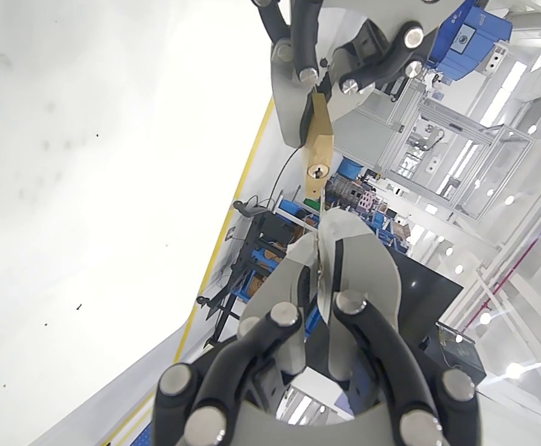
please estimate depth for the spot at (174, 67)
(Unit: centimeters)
30.0
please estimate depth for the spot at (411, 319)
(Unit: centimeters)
202.9
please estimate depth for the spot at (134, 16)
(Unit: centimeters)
24.0
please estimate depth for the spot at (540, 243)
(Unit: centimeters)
387.1
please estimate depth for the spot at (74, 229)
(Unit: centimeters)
30.1
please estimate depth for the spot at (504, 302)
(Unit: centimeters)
409.3
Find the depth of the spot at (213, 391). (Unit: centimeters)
6.6
